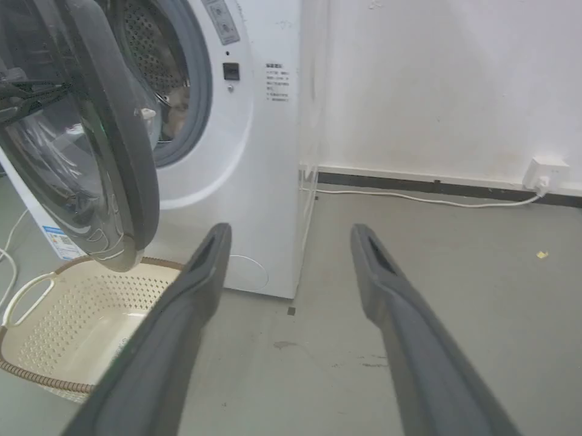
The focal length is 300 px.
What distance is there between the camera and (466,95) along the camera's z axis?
32.62 inches

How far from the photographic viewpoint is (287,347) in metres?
0.60

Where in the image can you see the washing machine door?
(108, 151)

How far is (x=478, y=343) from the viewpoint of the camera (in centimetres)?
60.4

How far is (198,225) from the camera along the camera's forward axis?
1.844 feet

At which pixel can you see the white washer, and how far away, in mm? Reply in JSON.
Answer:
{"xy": [260, 151], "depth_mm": 443}

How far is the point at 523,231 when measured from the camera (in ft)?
2.88

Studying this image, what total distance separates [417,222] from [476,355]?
42.0 cm

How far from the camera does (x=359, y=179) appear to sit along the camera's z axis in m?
1.03

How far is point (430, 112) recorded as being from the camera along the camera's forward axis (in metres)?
0.87

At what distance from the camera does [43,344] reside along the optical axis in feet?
1.68

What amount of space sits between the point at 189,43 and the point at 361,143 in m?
0.68

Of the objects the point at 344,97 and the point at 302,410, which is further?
the point at 344,97

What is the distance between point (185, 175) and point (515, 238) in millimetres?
902

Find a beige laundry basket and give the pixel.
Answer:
[36,291]

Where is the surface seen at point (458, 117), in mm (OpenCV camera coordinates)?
(488, -295, 865)

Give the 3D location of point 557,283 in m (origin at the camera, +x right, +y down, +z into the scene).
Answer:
(0.654, 0.160, 0.722)

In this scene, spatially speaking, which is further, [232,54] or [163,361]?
[232,54]

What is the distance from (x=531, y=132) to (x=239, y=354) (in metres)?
1.00

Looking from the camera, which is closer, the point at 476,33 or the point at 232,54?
the point at 232,54
